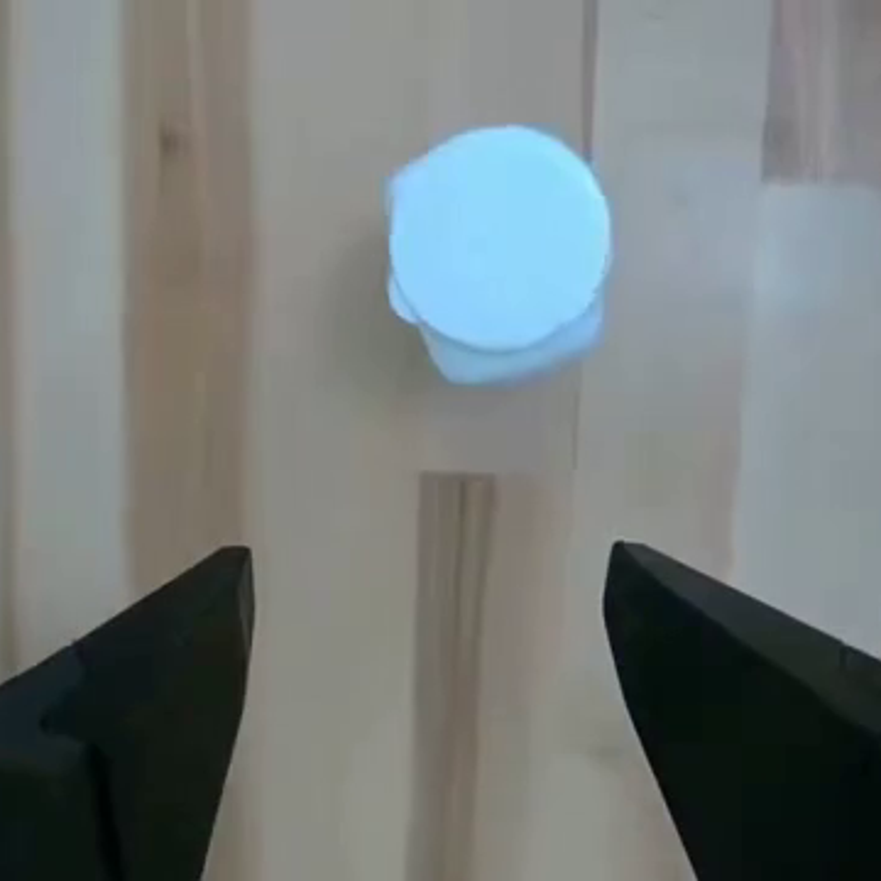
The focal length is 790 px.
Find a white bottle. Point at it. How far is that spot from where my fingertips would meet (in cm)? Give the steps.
Where the fingertips would meet: pixel (439, 581), depth ≈ 10.9 cm
White bottle: pixel (500, 209), depth ≈ 13.8 cm
Ahead = object depth − fingertip depth = 13.8 − 10.9 = 2.9 cm
Right of the fingertips ≈ 1.4 cm
Down from the fingertips ≈ -6.0 cm
Distance = √(ahead² + right² + down²) = √(2.9² + 1.4² + (-6.0)²) = 6.8 cm
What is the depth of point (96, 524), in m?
0.247
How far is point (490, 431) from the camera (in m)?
0.226
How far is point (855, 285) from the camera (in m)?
0.208
